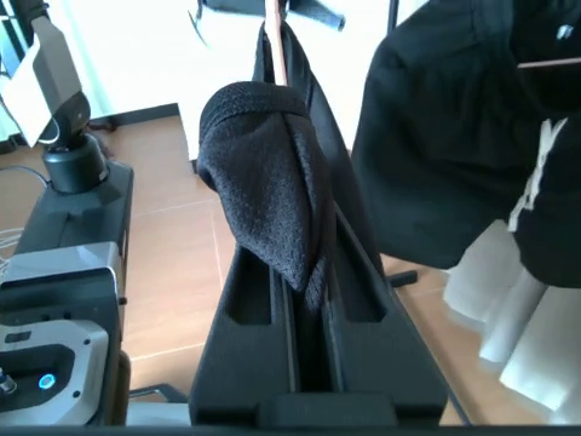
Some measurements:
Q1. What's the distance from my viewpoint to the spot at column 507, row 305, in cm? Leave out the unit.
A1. 104.1

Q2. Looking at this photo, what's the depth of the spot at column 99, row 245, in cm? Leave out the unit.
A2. 51.2

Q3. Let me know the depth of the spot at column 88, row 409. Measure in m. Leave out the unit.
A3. 0.363

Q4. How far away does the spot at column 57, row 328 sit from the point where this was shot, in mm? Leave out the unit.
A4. 423

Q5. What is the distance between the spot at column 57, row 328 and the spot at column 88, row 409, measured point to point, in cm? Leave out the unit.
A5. 11.0

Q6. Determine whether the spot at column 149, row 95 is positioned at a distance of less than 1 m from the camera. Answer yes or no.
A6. No.

